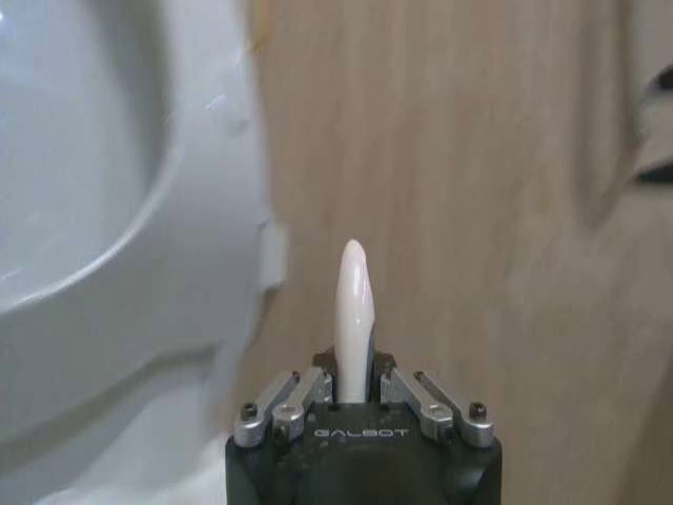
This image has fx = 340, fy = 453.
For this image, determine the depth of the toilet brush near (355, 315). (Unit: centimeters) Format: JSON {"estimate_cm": 19.0}
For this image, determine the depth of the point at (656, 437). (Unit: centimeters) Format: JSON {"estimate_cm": 38.5}
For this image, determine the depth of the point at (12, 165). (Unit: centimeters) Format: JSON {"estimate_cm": 24.1}
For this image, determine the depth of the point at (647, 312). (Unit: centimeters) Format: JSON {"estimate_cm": 39.7}
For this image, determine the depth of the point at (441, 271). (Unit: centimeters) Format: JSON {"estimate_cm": 53.8}
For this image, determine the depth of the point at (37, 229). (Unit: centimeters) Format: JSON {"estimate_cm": 24.2}
